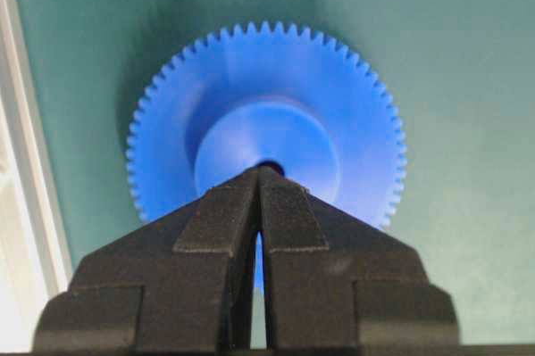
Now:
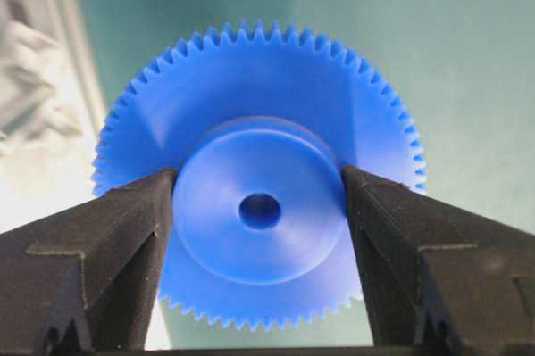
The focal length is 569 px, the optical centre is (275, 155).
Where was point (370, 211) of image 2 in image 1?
on the gripper
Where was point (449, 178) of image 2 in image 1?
[452, 239]
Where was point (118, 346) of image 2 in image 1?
on the gripper
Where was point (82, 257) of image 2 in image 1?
on the gripper
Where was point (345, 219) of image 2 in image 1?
moved
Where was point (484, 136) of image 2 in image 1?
[494, 188]
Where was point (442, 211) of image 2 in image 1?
on the gripper
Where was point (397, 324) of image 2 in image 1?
on the gripper
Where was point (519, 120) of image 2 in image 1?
out of view
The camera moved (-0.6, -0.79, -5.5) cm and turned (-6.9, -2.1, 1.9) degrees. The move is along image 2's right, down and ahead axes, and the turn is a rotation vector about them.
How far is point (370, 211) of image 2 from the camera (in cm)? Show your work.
Match in image 1: it moves with the camera, so can't triangulate
Depth ≈ 13.0 cm
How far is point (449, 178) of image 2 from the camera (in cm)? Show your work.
Match in image 1: (452, 239)
Lens distortion: small
Corrected for the turn = (452, 239) rotated by (6.9, 2.1, -1.9) degrees = (475, 164)
Parallax in x = 475 - 449 = 26 px
Pixels from centre = 475 - 275 = 200 px
Depth = (focal length · move right - pixels from centre · move ahead) / parallax = (569 · (-0.6) - 200 · (-5.5)) / 26 = (-341.4 - (-1100)) / 26 = 758.6 / 26 = 29.2 cm
